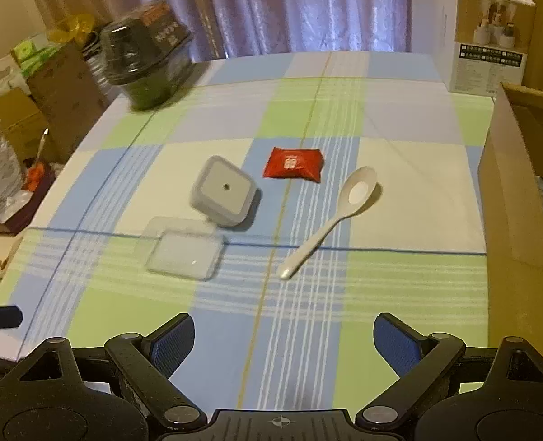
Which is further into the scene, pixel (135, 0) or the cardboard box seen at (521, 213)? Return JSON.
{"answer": "pixel (135, 0)"}
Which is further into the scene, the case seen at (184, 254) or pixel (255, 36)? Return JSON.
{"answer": "pixel (255, 36)"}
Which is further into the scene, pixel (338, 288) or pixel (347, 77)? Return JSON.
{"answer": "pixel (347, 77)"}
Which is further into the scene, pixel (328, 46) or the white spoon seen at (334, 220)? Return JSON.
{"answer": "pixel (328, 46)"}
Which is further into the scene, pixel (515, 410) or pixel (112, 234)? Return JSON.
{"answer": "pixel (112, 234)"}
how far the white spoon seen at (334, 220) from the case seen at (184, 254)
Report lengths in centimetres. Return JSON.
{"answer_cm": 16.5}
